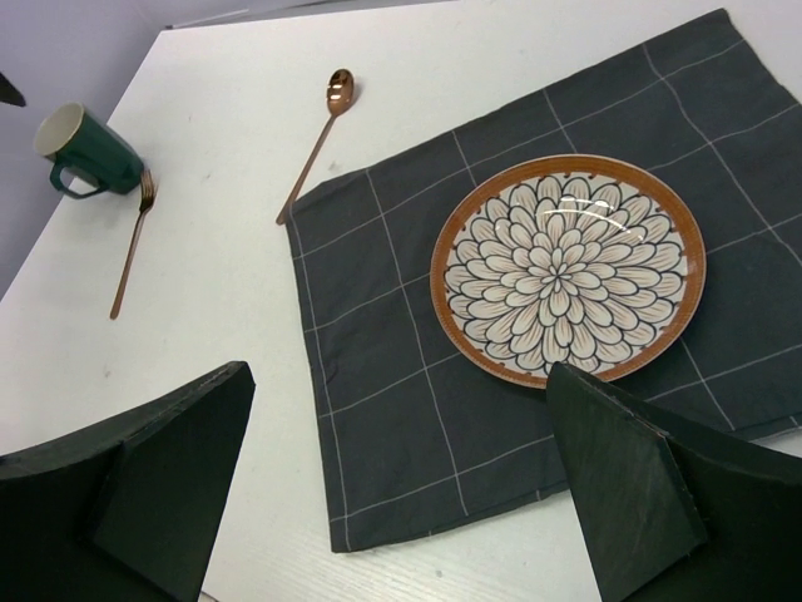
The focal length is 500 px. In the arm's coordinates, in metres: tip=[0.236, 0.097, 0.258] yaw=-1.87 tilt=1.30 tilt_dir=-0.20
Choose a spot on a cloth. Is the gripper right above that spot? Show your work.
Cloth: pixel (435, 445)
Where the gripper would land: (521, 460)
Error right in the image ≈ -0.065 m
Error up in the image ≈ 0.014 m
Image right, in the arm's axes = (cos(yaw), sin(yaw)) = (cos(-1.87), sin(-1.87)) = (-0.295, -0.956)
Image up, in the arm's axes = (-sin(yaw), cos(yaw)) = (0.956, -0.295)
Move = error right · image right + error up · image up = -0.065 · (-0.295, -0.956) + 0.014 · (0.956, -0.295) = (0.033, 0.058) m
Target = tip + move = (0.236, 0.097) + (0.033, 0.058) = (0.269, 0.155) m
Distance to move = √(0.033² + 0.058²) = 0.067 m
Lined up (within 0.02 m)? 0.067 ≥ 0.02, so no
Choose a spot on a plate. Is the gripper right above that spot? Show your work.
Plate: pixel (569, 260)
Where the gripper would land: (521, 460)
Error right in the image ≈ 0.056 m
Error up in the image ≈ 0.158 m
Image right, in the arm's axes = (cos(yaw), sin(yaw)) = (cos(-1.87), sin(-1.87)) = (-0.295, -0.956)
Image up, in the arm's axes = (-sin(yaw), cos(yaw)) = (0.956, -0.295)
Move = error right · image right + error up · image up = 0.056 · (-0.295, -0.956) + 0.158 · (0.956, -0.295) = (0.135, -0.100) m
Target = tip + move = (0.236, 0.097) + (0.135, -0.100) = (0.371, -0.003) m
Distance to move = √(0.135² + (-0.100)²) = 0.168 m
Lined up (within 0.02 m)? 0.168 ≥ 0.02, so no
